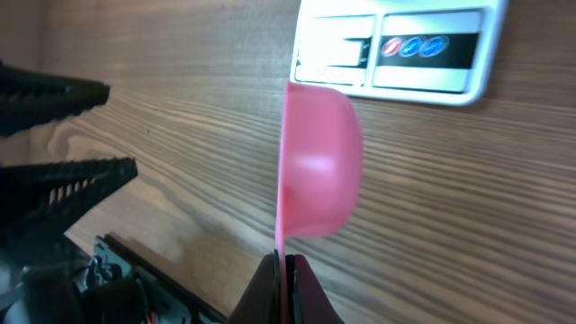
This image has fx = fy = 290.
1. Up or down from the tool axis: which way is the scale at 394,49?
Up.
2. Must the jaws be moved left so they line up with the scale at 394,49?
No.
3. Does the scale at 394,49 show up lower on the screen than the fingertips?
No.
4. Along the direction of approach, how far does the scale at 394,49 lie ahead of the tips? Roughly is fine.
6 in.
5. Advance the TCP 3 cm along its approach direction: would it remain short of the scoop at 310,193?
No.
